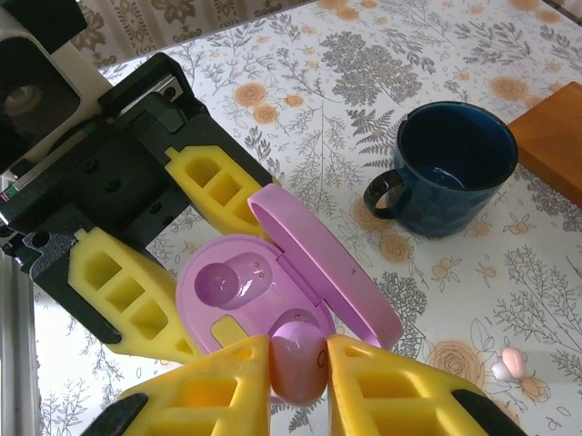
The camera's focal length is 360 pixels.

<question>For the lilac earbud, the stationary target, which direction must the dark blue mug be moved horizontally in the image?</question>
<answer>left</answer>
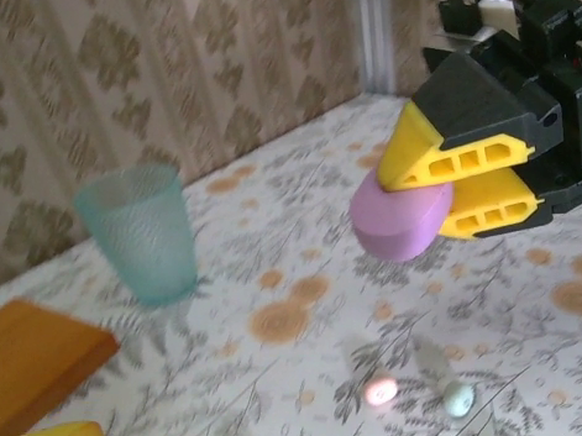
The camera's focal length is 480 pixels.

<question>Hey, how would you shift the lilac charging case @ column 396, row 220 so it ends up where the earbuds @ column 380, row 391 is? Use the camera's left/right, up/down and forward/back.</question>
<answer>0.000 metres to the left, 0.093 metres down and 0.073 metres forward</answer>
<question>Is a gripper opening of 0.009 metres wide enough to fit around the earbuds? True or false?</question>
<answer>false</answer>
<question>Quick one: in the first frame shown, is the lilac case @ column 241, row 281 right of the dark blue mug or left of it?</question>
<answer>left</answer>
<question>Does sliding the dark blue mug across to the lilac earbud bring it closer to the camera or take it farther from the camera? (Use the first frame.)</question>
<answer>closer</answer>
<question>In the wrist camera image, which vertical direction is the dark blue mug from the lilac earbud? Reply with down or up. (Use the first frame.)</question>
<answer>up</answer>
